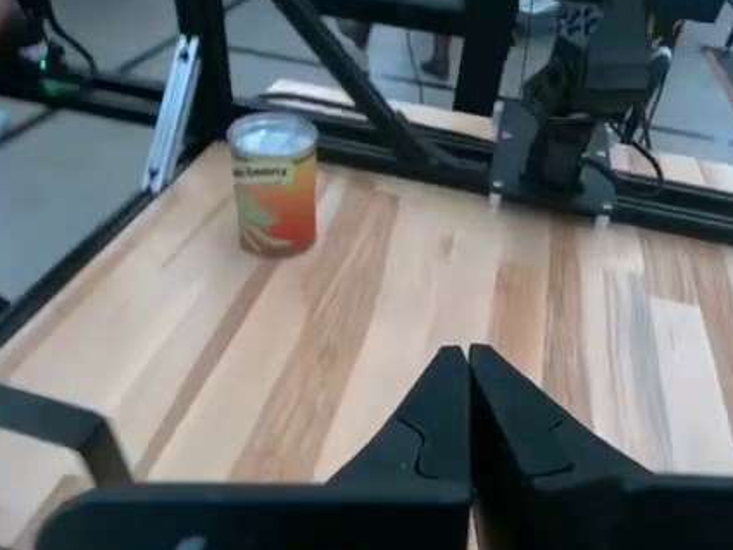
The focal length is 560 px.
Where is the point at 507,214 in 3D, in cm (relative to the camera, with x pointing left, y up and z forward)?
(-14.1, 6.0, 54.9)

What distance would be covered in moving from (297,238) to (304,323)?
82 mm

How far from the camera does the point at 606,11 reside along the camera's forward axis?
43.6cm

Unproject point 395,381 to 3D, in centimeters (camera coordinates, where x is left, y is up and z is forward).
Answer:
(-2.1, -7.4, 38.8)

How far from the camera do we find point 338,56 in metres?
0.529

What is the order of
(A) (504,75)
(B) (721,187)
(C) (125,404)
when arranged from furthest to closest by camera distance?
(A) (504,75) → (B) (721,187) → (C) (125,404)

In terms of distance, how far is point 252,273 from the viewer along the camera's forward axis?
18.24 inches

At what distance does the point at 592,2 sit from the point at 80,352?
1.574 feet

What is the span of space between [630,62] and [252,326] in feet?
1.227

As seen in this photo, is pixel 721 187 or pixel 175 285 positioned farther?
pixel 721 187

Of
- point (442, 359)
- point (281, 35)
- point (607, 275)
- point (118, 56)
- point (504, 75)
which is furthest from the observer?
point (281, 35)

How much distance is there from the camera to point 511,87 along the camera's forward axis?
0.961m

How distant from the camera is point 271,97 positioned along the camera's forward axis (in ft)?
2.149

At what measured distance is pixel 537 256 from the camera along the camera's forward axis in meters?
0.502

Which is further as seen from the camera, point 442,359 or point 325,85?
point 325,85

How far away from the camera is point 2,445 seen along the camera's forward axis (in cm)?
34.0

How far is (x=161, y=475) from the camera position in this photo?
0.329 meters

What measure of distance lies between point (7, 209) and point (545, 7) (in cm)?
172.1

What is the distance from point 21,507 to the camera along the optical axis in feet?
1.024

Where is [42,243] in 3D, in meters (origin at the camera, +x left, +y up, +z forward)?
(0.948, 0.091, 1.701)

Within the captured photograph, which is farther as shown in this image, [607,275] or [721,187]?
[721,187]

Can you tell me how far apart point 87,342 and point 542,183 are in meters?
0.421

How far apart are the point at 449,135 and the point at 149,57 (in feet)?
8.264
